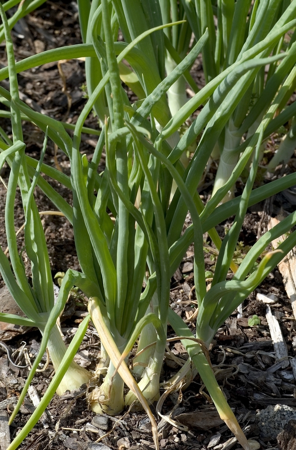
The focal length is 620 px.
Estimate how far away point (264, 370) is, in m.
0.554
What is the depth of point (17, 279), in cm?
46.5
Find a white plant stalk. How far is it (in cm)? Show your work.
Position in the image: (227, 161)
Opposite edges: (221, 202), (231, 118)
Size in the image = sqrt((231 - 221)^2 + (202 - 118)^2) = 85 px
True size: about 8.4 cm
Distance from the camera = focal length * true size / size in the image = 620 * 8.4 / 85 = 61.3 cm
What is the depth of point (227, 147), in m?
0.614
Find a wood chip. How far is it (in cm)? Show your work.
Position in the image: (277, 338)
Opposite edges: (267, 305), (286, 367)
Size in the image = sqrt((286 - 267)^2 + (367 - 305)^2) = 65 px
True size: about 5.9 cm
Distance from the camera = focal length * true size / size in the image = 620 * 5.9 / 65 = 56.3 cm
